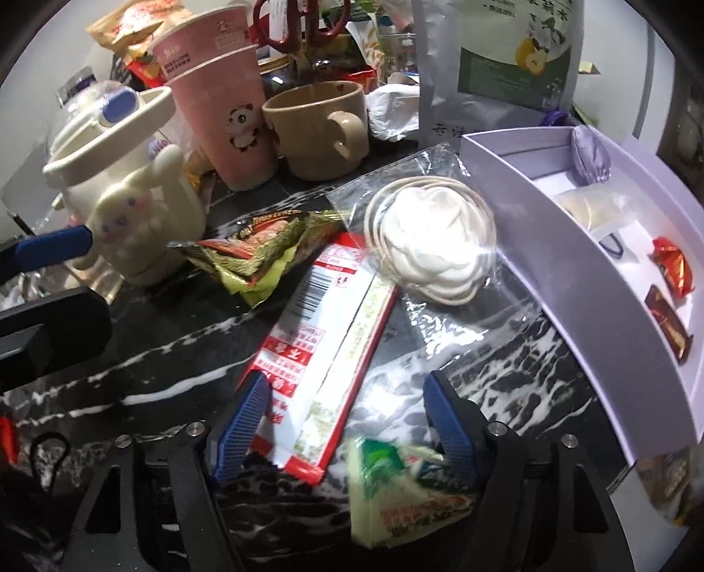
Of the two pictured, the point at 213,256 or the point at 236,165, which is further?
the point at 236,165

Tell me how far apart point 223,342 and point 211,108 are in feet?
0.57

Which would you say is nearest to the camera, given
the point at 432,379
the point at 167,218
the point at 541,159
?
the point at 432,379

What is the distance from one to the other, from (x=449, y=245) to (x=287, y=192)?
0.15 m

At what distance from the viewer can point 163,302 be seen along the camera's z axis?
0.569 ft

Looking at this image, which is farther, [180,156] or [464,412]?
[180,156]

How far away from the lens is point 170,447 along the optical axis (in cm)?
6.2

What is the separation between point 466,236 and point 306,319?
0.09 metres

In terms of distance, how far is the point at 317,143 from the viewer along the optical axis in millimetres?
179

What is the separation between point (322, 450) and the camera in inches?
4.17

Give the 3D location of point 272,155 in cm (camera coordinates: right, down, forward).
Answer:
(-6.9, -13.5, 22.1)

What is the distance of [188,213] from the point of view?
0.16 meters

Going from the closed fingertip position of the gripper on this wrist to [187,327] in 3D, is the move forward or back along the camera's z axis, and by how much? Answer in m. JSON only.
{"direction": "forward", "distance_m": 0.029}

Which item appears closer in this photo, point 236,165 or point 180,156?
point 180,156

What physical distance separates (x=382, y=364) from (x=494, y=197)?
11.3cm

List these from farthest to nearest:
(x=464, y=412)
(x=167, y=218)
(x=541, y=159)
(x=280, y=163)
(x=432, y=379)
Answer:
(x=280, y=163) > (x=541, y=159) > (x=167, y=218) > (x=432, y=379) > (x=464, y=412)

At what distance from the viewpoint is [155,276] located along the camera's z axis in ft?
0.54

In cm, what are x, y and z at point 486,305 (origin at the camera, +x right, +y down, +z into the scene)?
(7.8, 0.3, 13.7)

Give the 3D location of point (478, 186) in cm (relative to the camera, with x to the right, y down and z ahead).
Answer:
(8.0, -6.9, 14.0)

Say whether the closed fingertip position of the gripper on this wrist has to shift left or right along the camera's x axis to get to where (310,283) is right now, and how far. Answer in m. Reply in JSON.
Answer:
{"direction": "left", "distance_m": 0.021}

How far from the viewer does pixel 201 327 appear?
6.15 inches

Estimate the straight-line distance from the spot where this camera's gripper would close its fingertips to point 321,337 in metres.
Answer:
0.02

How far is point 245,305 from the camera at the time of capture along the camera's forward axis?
0.16 meters

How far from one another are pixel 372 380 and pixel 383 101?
22.6cm

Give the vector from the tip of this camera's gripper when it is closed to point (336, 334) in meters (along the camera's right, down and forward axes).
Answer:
(-0.006, -0.020, 0.001)

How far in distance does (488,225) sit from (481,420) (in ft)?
0.34

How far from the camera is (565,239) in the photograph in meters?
0.10
